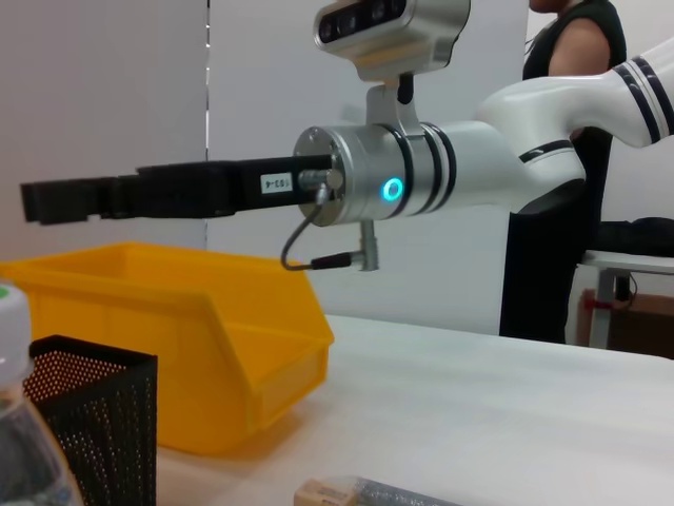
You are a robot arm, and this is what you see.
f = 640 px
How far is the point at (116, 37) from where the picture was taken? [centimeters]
68.4 cm
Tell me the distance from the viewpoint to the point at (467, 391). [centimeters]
60.1 cm
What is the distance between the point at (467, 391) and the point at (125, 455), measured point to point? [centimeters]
37.1 cm
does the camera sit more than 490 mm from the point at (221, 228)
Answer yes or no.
yes
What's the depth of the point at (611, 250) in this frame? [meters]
2.004 m
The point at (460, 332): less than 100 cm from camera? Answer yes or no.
yes
